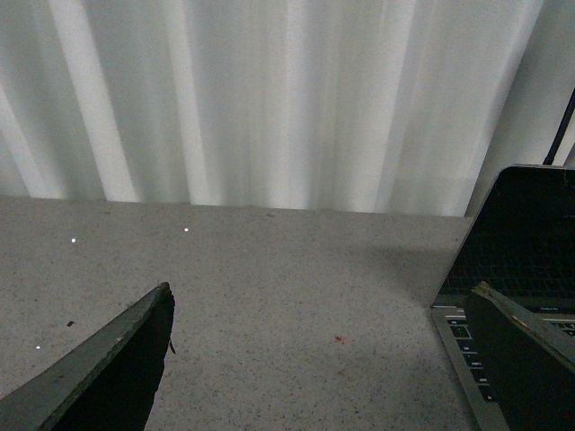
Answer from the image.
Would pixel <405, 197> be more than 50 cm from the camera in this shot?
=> Yes
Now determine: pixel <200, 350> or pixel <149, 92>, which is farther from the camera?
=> Looking at pixel <200, 350> and pixel <149, 92>, the one further back is pixel <149, 92>.
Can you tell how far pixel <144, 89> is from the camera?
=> In this image, the depth of pixel <144, 89> is roughly 56.0 cm.
